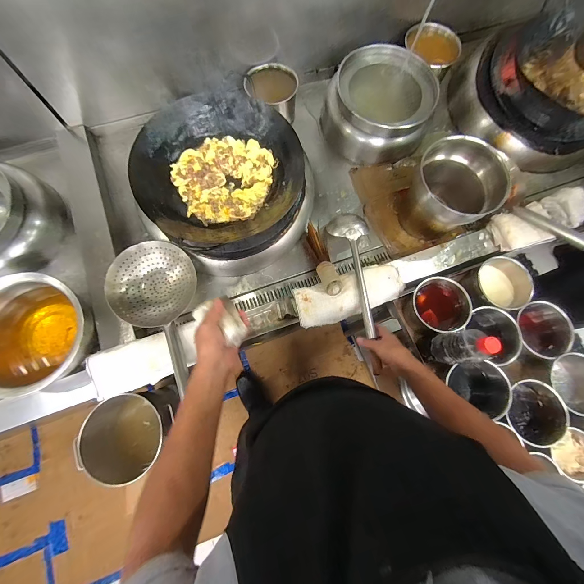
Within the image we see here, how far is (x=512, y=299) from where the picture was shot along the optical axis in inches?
34.35

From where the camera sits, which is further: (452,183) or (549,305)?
(452,183)

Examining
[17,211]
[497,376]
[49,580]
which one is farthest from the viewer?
[49,580]

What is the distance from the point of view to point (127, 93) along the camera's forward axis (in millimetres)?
922

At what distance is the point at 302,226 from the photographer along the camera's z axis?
2.940 feet

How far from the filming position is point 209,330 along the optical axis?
1.698ft

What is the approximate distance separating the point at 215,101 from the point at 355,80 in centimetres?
50.5

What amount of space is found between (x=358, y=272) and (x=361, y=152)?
19.39 inches

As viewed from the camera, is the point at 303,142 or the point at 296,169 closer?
the point at 296,169

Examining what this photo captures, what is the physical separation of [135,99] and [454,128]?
1.173 metres

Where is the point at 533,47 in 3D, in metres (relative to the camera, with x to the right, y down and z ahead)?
(0.852, -0.863, 0.977)

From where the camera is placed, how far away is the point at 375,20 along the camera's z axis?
40.16 inches

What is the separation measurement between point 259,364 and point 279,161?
116.6cm

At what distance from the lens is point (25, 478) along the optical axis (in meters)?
1.427

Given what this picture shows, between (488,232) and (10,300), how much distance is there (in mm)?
1406

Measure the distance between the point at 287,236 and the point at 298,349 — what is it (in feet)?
2.997

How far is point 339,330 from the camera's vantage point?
5.341 feet

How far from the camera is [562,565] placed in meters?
0.179

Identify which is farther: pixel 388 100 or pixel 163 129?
pixel 388 100

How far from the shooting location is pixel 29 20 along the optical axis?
71.5 cm

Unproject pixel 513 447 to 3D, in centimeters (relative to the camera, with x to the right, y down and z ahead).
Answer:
(37.3, 26.2, 46.6)

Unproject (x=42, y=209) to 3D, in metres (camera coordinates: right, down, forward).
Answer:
(-0.786, -0.260, 0.870)

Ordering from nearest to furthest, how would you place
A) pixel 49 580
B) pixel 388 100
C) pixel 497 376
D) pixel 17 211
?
pixel 497 376 → pixel 17 211 → pixel 388 100 → pixel 49 580
